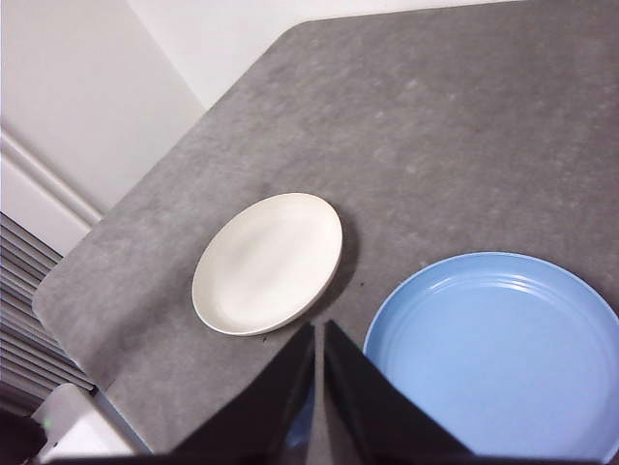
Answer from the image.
Query: How far into the scene is point (582, 373), counting from the camera?
(A) 25.8 inches
(B) 6.2 inches
(C) 12.6 inches
(D) 52.5 inches
Result: C
Query: How far into the scene is point (160, 295), counting from the camera?
(A) 44.3 inches
(B) 23.1 inches
Result: B
Query: How far into the scene is point (357, 135), counting from the camera?
(A) 24.5 inches
(B) 37.9 inches
Result: A
Query: How far into the scene is point (25, 92), counting from the camera?
(A) 91.8 inches
(B) 44.8 inches
Result: B
Query: How far into the scene is point (594, 319), counting from the camera?
(A) 13.0 inches
(B) 28.5 inches
Result: A
Query: How far into the scene is point (211, 176), counting from the camera?
(A) 14.7 inches
(B) 28.3 inches
(C) 105.0 inches
(D) 54.5 inches
Result: B
